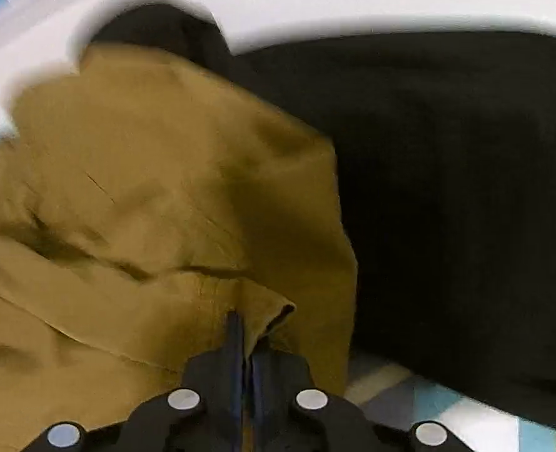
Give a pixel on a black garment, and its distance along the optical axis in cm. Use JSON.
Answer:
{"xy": [490, 199], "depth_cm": 14.1}

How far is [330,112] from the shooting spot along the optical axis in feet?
0.62

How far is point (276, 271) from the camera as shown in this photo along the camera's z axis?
0.15 meters

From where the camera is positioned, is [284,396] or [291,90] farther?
[291,90]

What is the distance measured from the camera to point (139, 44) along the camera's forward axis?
196mm

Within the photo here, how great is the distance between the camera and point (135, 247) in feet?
0.57

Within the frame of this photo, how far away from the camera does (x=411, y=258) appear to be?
15.4 cm

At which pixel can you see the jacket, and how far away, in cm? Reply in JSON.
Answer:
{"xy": [114, 231], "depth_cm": 18.4}

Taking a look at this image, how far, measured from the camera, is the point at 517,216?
13.4 centimetres

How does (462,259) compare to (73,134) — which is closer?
(462,259)

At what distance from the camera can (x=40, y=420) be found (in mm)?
157

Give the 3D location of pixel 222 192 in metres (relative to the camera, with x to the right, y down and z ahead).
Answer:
(-0.023, -0.014, 0.161)

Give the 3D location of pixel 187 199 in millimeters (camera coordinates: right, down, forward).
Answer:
(-40, -12, 168)

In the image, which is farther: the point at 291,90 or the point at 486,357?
the point at 291,90

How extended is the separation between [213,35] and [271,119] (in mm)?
95

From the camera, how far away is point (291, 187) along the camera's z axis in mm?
150

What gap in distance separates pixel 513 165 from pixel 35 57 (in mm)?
340

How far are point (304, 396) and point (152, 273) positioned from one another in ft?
0.36

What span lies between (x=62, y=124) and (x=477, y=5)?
0.865 ft
